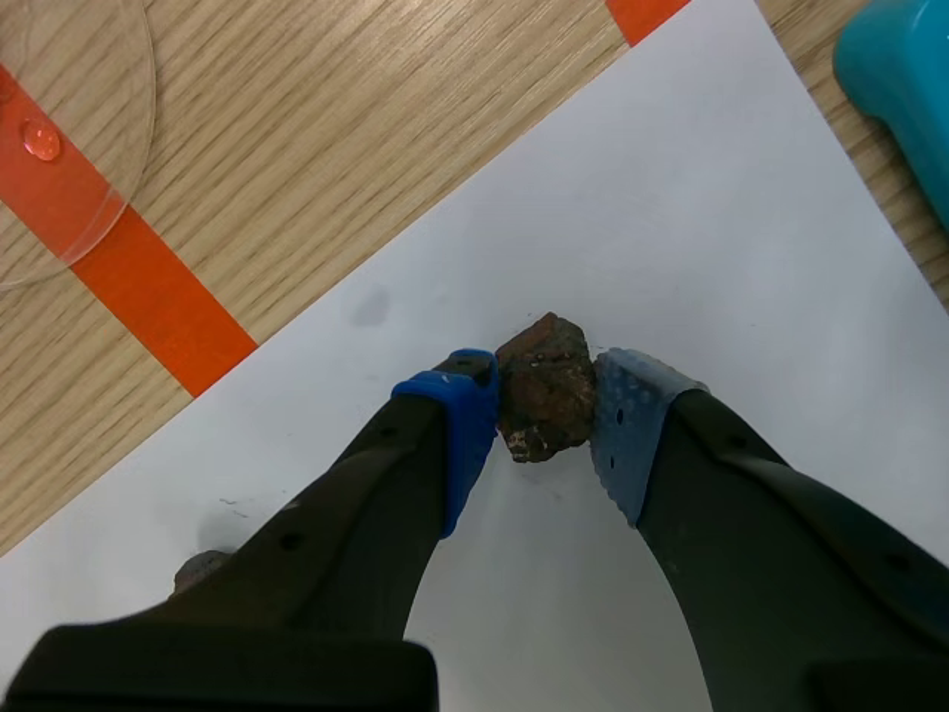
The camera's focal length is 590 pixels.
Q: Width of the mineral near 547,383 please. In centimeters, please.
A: 2.1 centimeters.
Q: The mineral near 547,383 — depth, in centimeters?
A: 12.9 centimeters.
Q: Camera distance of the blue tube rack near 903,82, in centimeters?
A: 9.8 centimeters.
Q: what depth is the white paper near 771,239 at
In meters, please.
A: 0.116 meters.
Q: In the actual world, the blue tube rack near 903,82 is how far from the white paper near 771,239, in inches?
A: 1.3 inches.
